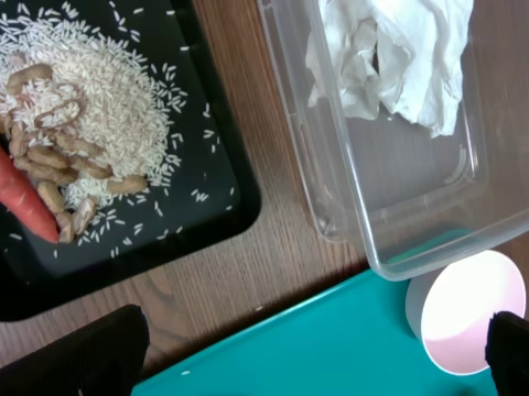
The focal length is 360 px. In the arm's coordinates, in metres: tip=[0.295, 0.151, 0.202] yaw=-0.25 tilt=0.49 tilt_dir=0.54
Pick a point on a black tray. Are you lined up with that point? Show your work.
Black tray: at (22, 281)
Going straight down, the gripper lands at: (226, 210)
Error right in the image ≈ -0.140 m
Error up in the image ≈ -0.045 m
Image right, in the arm's axes = (cos(yaw), sin(yaw)) = (cos(-0.25), sin(-0.25)) = (0.969, -0.247)
Image up, in the arm's axes = (-sin(yaw), cos(yaw)) = (0.247, 0.969)
Move = error right · image right + error up · image up = -0.140 · (0.969, -0.247) + (-0.045) · (0.247, 0.969) = (-0.147, -0.009) m
Goal = tip + move = (0.295, 0.151) + (-0.147, -0.009) = (0.148, 0.142) m
Length of the move = √((-0.147)² + (-0.009)²) = 0.147 m
Lined up (within 0.02 m)? 0.147 ≥ 0.02, so no
